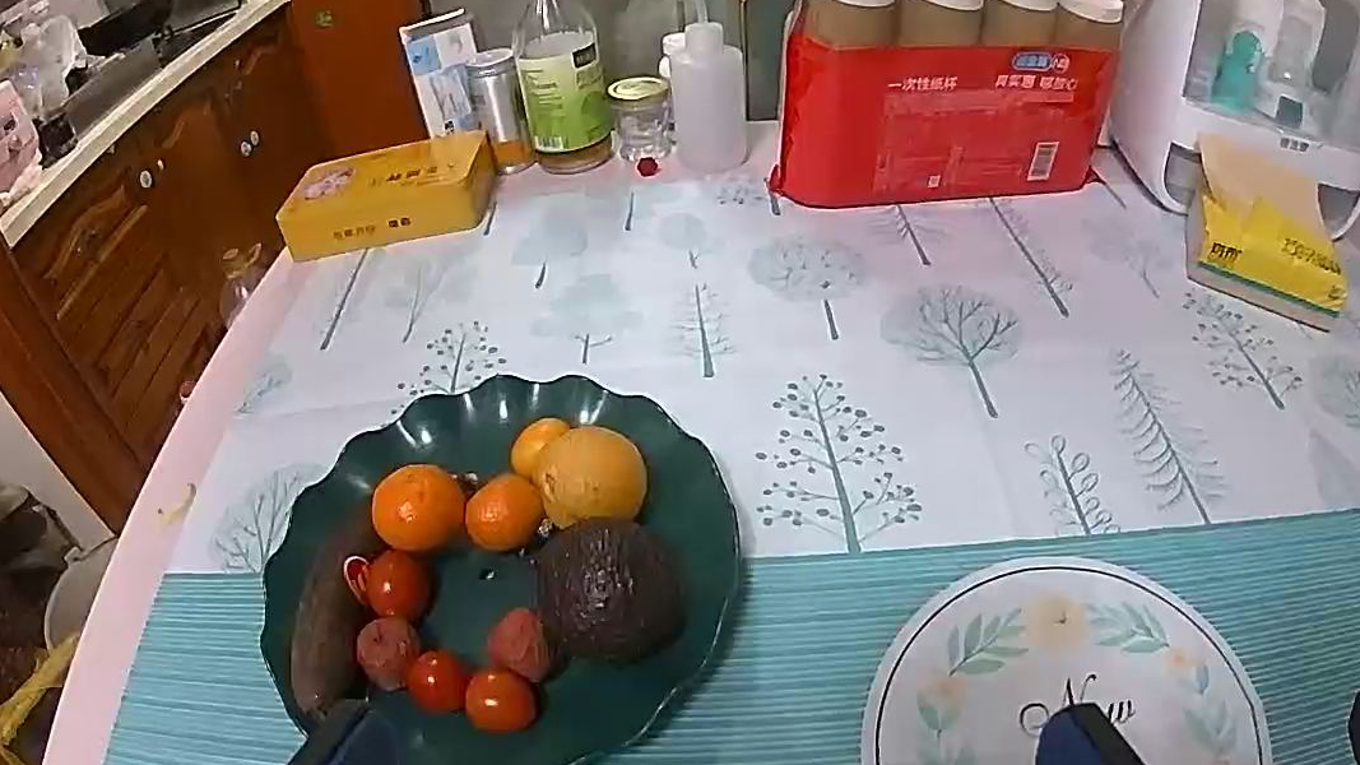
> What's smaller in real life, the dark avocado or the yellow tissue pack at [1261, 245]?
the dark avocado
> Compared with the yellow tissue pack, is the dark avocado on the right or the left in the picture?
left
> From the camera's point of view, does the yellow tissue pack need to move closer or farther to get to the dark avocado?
closer
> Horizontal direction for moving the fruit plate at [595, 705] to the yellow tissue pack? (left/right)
right
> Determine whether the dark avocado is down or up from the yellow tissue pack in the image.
down
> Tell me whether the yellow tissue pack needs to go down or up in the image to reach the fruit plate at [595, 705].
down
